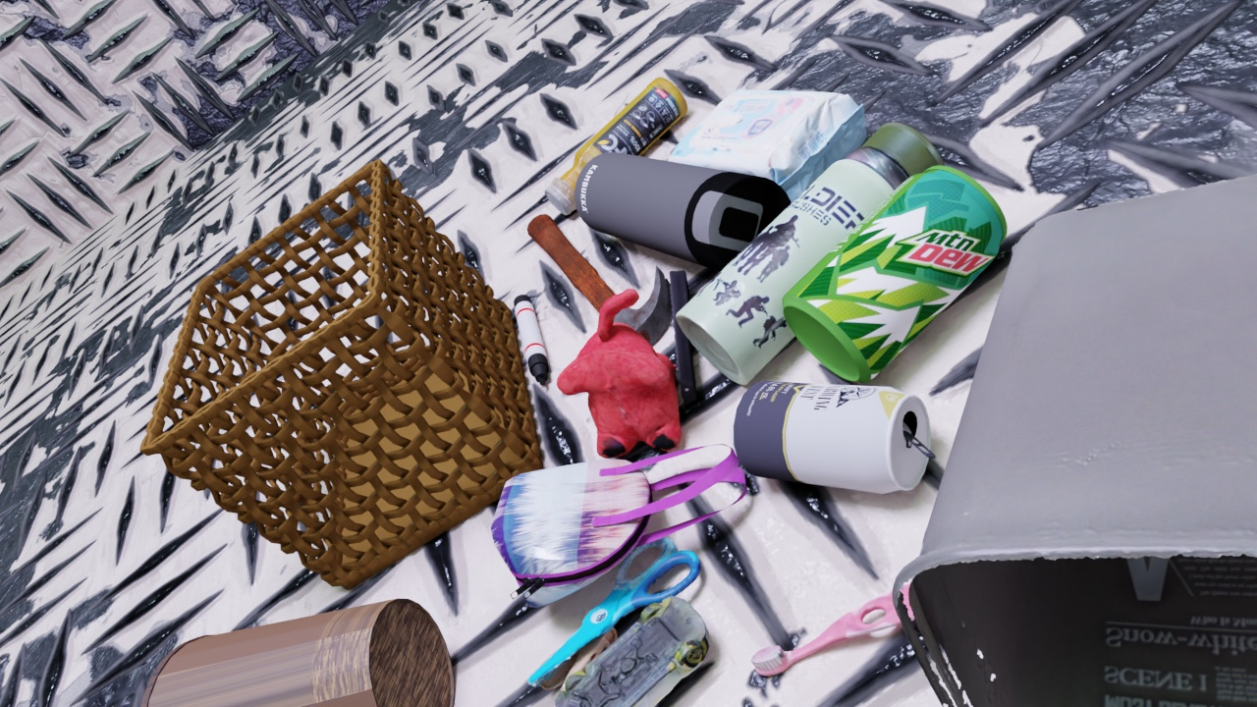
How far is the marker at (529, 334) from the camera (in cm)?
87.0
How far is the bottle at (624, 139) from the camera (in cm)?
101.2
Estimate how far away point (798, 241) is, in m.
0.650
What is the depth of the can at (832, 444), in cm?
56.9
